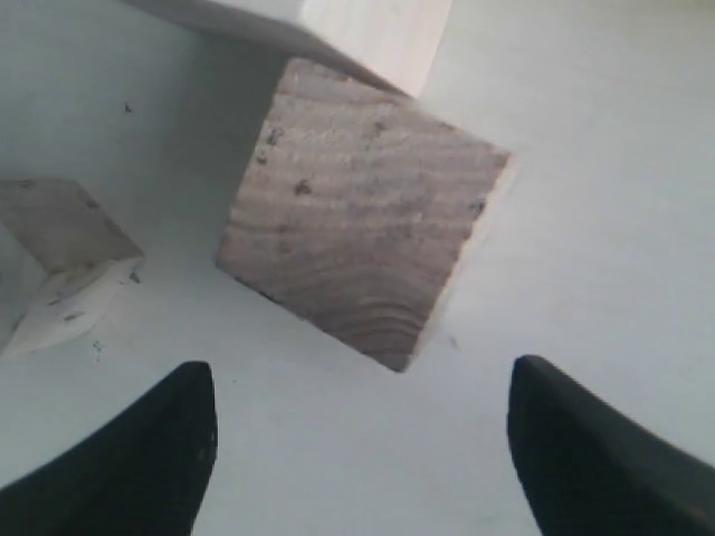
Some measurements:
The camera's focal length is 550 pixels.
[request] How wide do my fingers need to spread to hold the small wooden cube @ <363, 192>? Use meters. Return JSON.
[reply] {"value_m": 0.047}
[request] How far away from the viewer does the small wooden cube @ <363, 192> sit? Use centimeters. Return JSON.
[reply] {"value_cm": 10.8}
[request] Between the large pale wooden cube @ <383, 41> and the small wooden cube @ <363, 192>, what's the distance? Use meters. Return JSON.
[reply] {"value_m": 0.031}
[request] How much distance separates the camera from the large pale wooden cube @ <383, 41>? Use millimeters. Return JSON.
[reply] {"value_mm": 111}
